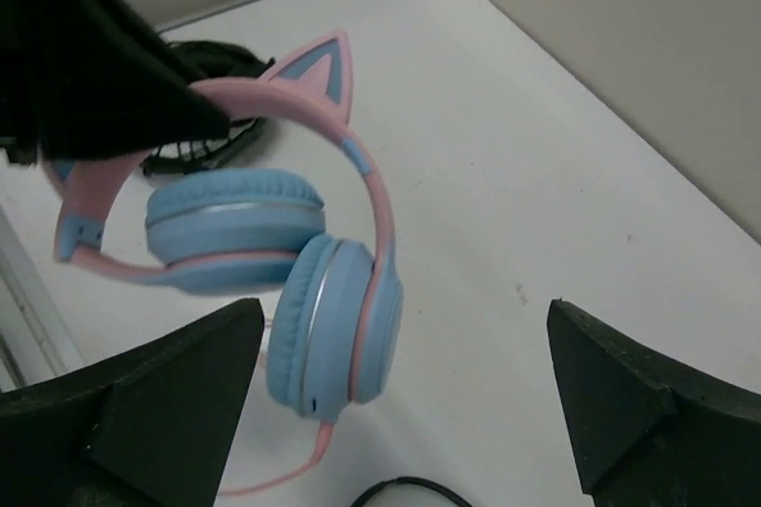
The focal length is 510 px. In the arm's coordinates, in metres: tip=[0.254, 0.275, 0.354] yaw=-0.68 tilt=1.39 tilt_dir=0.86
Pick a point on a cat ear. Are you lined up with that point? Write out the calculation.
Cat ear: at (317, 69)
Going straight down, the gripper lands at: (375, 398)
Error right in the image ~ -0.043 m
Error up in the image ~ 0.152 m
Image right, in the arm's axes = (cos(yaw), sin(yaw)) = (cos(-0.68), sin(-0.68)) = (0.778, -0.629)
Image up, in the arm's axes = (-sin(yaw), cos(yaw)) = (0.629, 0.778)
Move = error right * image right + error up * image up = -0.043 * (0.778, -0.629) + 0.152 * (0.629, 0.778) = (0.062, 0.145) m
Goal = tip + move = (0.254, 0.275) + (0.062, 0.145) = (0.316, 0.420) m
Distance to move = sqrt(0.062**2 + 0.145**2) = 0.158 m
Lined up (within 0.02 m)? 0.158 >= 0.02, so no
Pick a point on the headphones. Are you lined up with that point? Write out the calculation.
Headphones: at (229, 230)
Going straight down, the gripper lands at: (375, 398)
Error right in the image ~ -0.073 m
Error up in the image ~ 0.060 m
Image right, in the arm's axes = (cos(yaw), sin(yaw)) = (cos(-0.68), sin(-0.68)) = (0.778, -0.629)
Image up, in the arm's axes = (-sin(yaw), cos(yaw)) = (0.629, 0.778)
Move = error right * image right + error up * image up = -0.073 * (0.778, -0.629) + 0.060 * (0.629, 0.778) = (-0.019, 0.093) m
Goal = tip + move = (0.254, 0.275) + (-0.019, 0.093) = (0.235, 0.368) m
Distance to move = sqrt((-0.019)**2 + 0.093**2) = 0.095 m
Lined up (within 0.02 m)? 0.095 >= 0.02, so no
